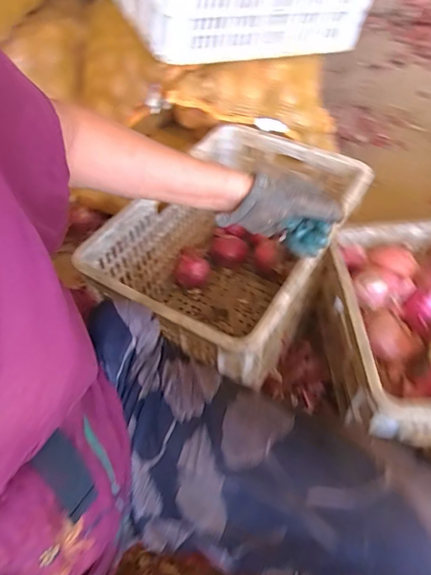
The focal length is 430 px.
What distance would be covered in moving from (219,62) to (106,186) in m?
0.597

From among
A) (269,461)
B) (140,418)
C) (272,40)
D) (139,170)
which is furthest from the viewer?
(272,40)

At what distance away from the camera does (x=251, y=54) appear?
0.956 m

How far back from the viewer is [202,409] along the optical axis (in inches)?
15.50

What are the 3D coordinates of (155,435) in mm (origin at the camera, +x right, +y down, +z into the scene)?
(-58, 141, 406)

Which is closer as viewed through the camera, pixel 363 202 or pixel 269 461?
pixel 269 461

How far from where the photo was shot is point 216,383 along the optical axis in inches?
16.49

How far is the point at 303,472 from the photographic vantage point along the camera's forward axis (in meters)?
0.344

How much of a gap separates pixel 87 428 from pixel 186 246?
0.684 m

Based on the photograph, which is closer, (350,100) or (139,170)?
(139,170)

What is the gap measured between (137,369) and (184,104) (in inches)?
29.52

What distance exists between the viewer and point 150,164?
0.483 metres

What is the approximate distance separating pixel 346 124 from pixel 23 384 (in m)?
1.479

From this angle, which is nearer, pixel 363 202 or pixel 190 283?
pixel 190 283

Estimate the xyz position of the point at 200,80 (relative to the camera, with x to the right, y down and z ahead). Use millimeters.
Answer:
(-35, -473, 974)

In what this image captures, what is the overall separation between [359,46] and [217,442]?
2.009m

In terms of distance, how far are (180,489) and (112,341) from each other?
15.2cm

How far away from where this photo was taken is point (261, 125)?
1031mm

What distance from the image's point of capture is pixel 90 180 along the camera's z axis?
1.577ft

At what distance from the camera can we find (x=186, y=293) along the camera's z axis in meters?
1.034

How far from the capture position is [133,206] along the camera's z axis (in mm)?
812

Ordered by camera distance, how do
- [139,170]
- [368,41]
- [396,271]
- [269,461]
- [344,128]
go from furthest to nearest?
[368,41]
[344,128]
[396,271]
[139,170]
[269,461]

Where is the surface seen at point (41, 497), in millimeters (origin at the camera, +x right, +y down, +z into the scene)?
(-131, 158, 321)
